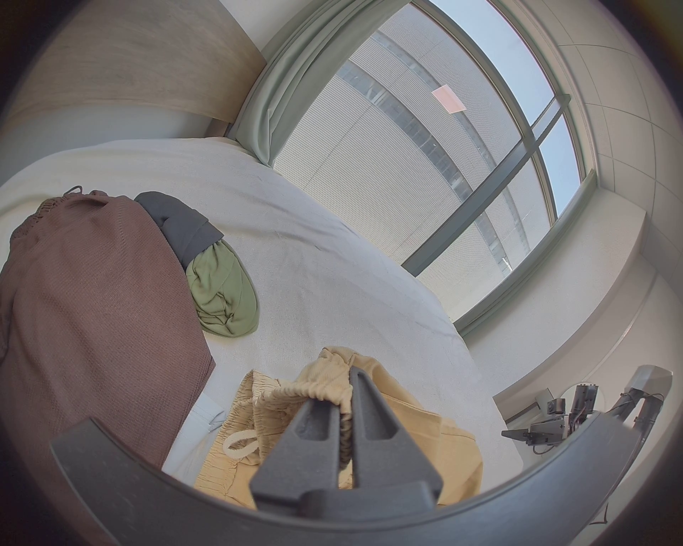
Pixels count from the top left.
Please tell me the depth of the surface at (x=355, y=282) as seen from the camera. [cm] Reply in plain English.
The surface at (x=355, y=282) is at a depth of 56.9 cm.
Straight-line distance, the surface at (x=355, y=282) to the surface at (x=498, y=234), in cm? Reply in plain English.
The distance of the surface at (x=355, y=282) from the surface at (x=498, y=234) is about 161.8 cm.
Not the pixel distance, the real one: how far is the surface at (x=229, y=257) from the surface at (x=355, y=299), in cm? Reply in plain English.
The estimated distance from the surface at (x=355, y=299) to the surface at (x=229, y=257) is 33.3 cm.
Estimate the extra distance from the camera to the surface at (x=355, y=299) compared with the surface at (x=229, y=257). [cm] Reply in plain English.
The depth of the surface at (x=355, y=299) minus the depth of the surface at (x=229, y=257) comes out to 24.0 cm.
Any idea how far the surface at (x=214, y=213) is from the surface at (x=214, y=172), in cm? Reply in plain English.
The surface at (x=214, y=172) lies at a distance from the surface at (x=214, y=213) of about 23.7 cm.
